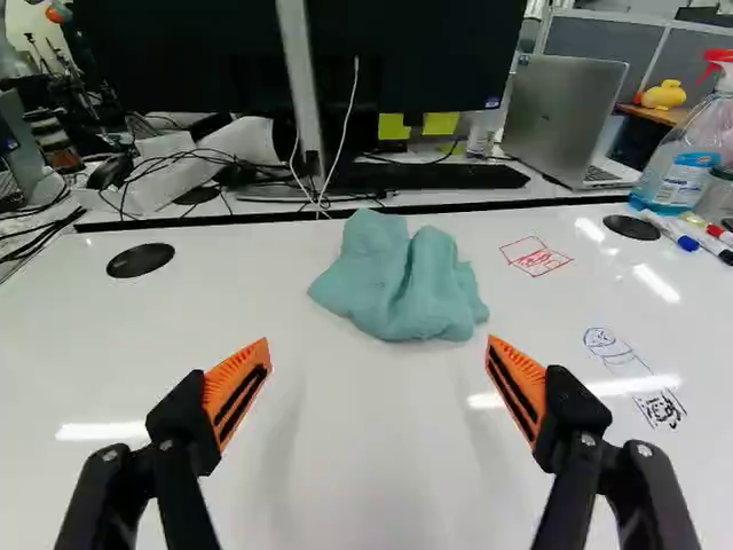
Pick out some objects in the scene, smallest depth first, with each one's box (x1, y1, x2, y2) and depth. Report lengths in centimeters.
- teal cloth: [308, 210, 489, 341]; 32.6 cm
- black monitor: [73, 0, 293, 113]; 39.3 cm
- black computer mouse: [86, 154, 134, 190]; 45.9 cm
- whiteboard marker: [640, 210, 700, 252]; 46.8 cm
- black monitor: [306, 0, 526, 113]; 48.3 cm
- black keyboard: [329, 163, 529, 192]; 57.6 cm
- silver laptop: [502, 55, 635, 189]; 58.3 cm
- yellow sticky note: [378, 113, 410, 141]; 61.3 cm
- yellow sticky note: [423, 112, 459, 135]; 63.2 cm
- black keyboard: [584, 165, 621, 181]; 63.2 cm
- yellow rubber duck: [641, 79, 686, 111]; 184.7 cm

